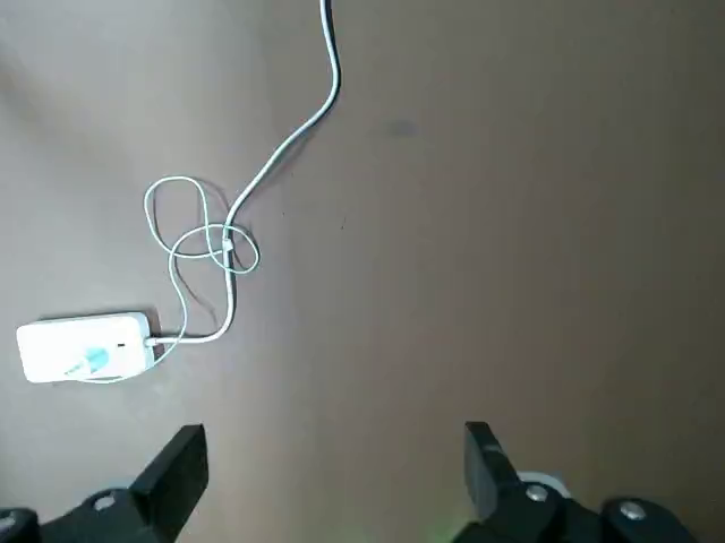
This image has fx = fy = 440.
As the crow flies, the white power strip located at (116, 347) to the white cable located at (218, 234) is 220mm.
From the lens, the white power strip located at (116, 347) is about 627mm away.
